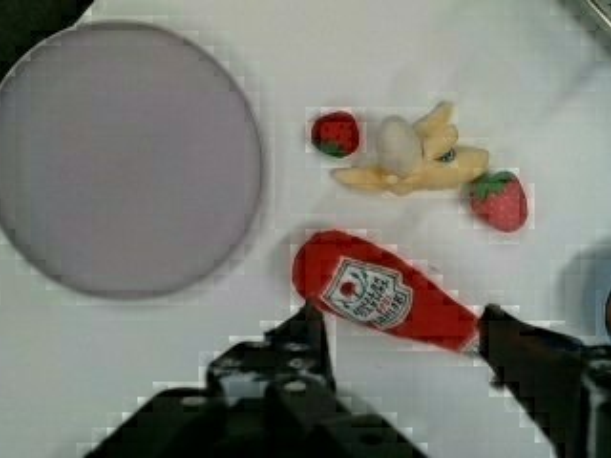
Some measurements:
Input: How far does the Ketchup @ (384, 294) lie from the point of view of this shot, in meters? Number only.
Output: 0.515
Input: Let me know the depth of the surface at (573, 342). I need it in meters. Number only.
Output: 0.139
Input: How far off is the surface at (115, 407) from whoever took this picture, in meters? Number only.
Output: 0.537
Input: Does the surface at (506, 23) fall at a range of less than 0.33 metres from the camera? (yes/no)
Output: no
